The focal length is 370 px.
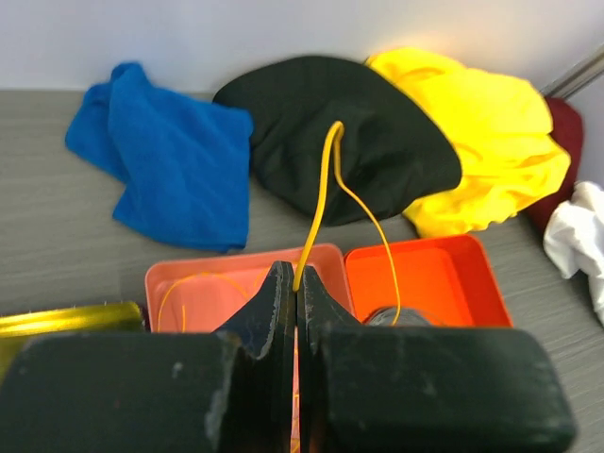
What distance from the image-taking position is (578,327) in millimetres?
507

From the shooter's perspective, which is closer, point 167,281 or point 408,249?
point 167,281

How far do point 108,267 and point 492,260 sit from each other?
47.1 centimetres

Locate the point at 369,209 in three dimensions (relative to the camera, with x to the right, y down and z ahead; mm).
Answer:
(71, -20, 396)

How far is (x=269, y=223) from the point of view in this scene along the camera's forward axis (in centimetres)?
42.2

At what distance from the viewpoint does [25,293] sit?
0.328 meters

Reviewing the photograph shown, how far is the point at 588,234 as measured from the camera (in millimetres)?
472

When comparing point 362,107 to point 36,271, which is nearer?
point 36,271

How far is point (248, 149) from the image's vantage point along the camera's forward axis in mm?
411

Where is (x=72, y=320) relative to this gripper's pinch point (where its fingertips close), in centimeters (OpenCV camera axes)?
(-17.4, 5.2, 13.3)

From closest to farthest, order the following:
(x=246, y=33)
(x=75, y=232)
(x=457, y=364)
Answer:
(x=457, y=364) < (x=75, y=232) < (x=246, y=33)

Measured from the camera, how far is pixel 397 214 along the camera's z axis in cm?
43.5

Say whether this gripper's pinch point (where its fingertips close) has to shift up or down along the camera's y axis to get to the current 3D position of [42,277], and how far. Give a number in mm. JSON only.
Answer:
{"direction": "down", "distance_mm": 27}

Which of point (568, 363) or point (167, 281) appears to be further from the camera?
point (568, 363)

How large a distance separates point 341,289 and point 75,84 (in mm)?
364

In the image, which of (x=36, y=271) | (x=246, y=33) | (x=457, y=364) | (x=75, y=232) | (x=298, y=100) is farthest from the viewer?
(x=298, y=100)

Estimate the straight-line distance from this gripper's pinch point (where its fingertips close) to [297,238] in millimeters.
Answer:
278

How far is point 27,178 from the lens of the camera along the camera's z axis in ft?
1.188

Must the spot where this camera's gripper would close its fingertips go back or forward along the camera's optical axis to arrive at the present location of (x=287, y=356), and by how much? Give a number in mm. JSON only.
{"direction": "back", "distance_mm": 78}

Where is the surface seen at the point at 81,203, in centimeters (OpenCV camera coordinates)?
(-22.2, -2.5, 36.9)

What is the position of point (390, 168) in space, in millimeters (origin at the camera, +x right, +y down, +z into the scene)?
(100, -69, 426)

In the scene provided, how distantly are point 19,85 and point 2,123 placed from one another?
0.047 m

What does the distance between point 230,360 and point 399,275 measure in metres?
0.435

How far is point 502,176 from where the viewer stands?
494 mm

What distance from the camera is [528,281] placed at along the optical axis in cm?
50.9

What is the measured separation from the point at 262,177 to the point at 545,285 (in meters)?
0.423

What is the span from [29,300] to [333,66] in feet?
1.296
